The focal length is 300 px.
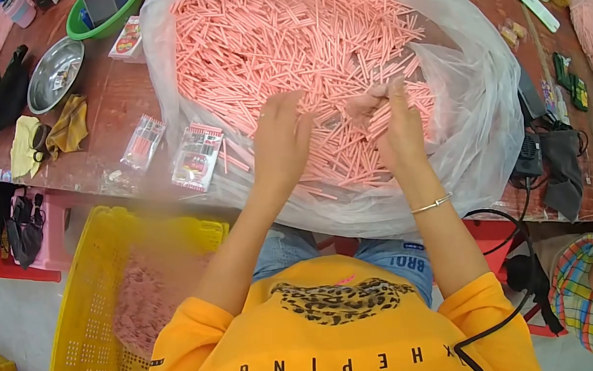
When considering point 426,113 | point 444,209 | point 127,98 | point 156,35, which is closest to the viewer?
point 444,209

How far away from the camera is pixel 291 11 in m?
0.459

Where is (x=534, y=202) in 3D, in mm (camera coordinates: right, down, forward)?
(454, 32, 435)

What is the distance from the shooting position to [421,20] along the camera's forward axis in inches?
19.86

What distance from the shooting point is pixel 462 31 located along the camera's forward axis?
0.381 m

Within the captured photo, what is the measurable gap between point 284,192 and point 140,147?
0.306 metres

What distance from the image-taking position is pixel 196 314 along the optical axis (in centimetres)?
33.1

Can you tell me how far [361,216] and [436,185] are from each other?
0.432 feet

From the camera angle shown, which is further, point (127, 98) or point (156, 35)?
point (127, 98)

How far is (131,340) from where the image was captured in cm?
67.2

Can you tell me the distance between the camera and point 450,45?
1.628 ft

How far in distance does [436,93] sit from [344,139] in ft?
0.616

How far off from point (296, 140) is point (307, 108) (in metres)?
0.126

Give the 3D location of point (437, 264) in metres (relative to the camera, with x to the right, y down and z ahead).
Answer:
(0.190, 0.107, 0.362)

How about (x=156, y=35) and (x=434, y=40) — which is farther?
(x=434, y=40)

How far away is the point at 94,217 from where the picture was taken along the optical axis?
64.7cm

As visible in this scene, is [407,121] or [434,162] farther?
[434,162]

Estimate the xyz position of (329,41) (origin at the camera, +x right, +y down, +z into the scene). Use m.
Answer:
(0.058, -0.254, 0.481)

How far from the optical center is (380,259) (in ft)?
1.919

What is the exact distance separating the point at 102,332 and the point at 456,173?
36.69 inches

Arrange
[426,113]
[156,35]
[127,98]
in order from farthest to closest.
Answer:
[127,98], [426,113], [156,35]

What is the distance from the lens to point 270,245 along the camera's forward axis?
59.3 cm

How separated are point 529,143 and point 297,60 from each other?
0.438 meters
